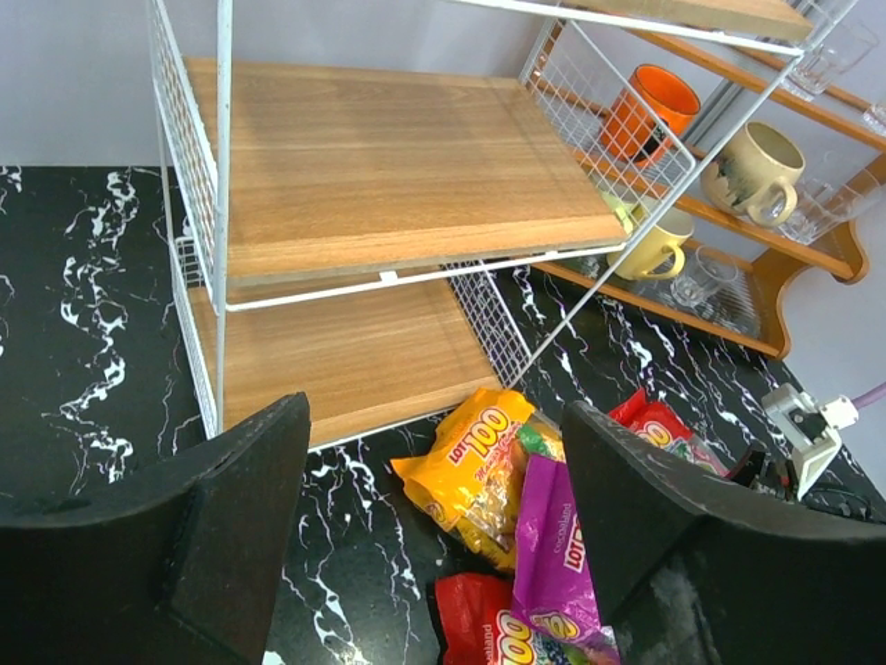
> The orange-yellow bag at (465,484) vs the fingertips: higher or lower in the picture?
In the picture, the orange-yellow bag at (465,484) appears lower than the fingertips.
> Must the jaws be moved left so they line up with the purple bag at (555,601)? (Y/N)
N
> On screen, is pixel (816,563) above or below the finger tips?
Pixel (816,563) appears below the finger tips in the image.
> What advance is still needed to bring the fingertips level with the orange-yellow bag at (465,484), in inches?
About 4.8 inches, forward only.
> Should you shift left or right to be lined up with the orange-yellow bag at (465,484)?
The answer is right.
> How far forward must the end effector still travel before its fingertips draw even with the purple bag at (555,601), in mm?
22 millimetres ahead.
